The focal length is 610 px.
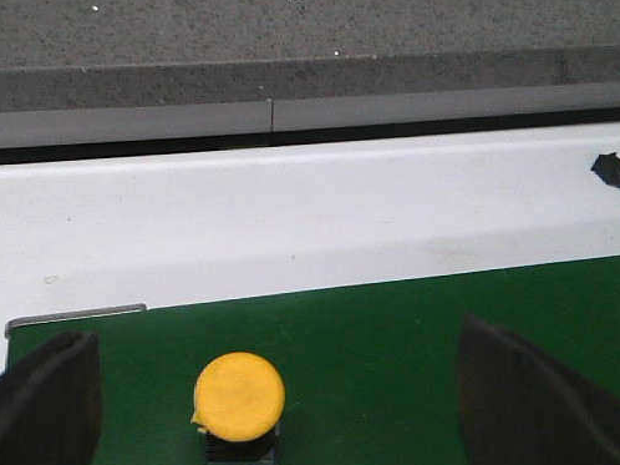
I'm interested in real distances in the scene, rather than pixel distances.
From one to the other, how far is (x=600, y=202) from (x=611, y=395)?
490mm

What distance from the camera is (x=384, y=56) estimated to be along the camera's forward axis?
18.58 inches

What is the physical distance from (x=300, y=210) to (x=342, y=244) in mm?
47

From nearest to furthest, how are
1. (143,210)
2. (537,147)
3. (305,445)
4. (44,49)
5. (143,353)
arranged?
(305,445) < (143,353) < (44,49) < (143,210) < (537,147)

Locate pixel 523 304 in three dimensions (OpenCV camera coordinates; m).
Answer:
(0.130, 0.044, 0.383)

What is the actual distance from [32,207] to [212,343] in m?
0.222

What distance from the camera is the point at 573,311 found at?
38.3cm

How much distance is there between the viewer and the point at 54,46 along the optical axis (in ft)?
1.454

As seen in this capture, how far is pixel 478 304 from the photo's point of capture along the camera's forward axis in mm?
379

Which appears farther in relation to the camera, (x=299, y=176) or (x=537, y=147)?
(x=537, y=147)

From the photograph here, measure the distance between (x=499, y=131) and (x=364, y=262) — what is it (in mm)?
201

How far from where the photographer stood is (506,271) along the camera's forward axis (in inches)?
15.57

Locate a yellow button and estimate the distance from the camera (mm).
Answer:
(239, 402), 259 mm

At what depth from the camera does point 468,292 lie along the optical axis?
384 millimetres

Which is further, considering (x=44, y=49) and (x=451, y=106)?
(x=451, y=106)

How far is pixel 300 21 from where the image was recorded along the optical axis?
1.596ft

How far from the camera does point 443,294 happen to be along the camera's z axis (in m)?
0.381

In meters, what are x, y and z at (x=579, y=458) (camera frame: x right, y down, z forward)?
(0.034, 0.029, 0.081)
